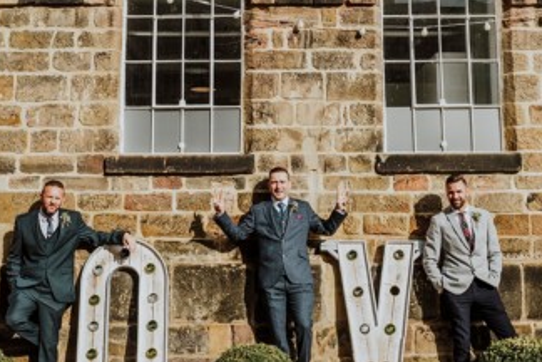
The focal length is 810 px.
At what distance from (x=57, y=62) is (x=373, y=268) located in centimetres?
365

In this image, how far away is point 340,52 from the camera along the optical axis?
26.1 feet

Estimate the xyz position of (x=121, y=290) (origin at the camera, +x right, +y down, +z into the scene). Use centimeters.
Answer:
(-139, 100, 769)

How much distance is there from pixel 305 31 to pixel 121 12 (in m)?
1.88

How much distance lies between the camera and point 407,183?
7896mm

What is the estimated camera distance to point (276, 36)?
7.97m

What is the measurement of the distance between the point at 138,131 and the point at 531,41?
403 centimetres

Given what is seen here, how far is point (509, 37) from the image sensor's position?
26.5 feet

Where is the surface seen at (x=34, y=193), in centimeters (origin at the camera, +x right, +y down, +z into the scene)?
(-228, 11, 784)

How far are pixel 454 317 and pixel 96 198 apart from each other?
3.49m

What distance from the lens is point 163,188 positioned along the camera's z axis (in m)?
7.87

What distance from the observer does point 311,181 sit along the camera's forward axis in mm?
7877

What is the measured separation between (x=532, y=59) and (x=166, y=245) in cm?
404

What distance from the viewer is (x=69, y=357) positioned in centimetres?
770

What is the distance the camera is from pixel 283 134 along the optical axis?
7.89 metres

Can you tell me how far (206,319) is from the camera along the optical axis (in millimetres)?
7716

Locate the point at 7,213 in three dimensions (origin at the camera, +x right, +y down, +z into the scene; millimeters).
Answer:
(-2524, 302, 7830)

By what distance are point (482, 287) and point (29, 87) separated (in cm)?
468
